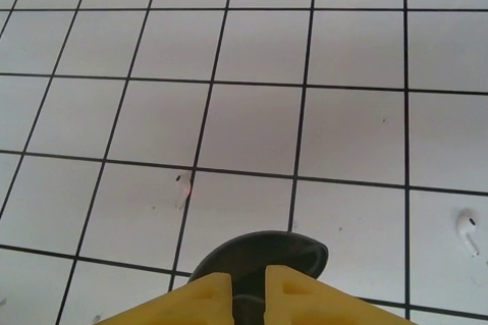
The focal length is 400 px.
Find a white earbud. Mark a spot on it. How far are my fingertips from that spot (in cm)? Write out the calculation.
Where the fingertips would meet: at (249, 293), depth ≈ 9.3 cm
White earbud: at (466, 224), depth ≈ 33.7 cm
Ahead = object depth - fingertip depth = 33.7 - 9.3 = 24.4 cm
Right of the fingertips ≈ 18.8 cm
Down from the fingertips ≈ 3.3 cm
Straight-line distance = sqrt(ahead^2 + right^2 + down^2) = sqrt(24.4^2 + 18.8^2 + 3.3^2) = 31.0 cm
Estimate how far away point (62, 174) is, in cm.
42.3
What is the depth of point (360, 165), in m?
0.373
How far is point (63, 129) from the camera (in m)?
0.446
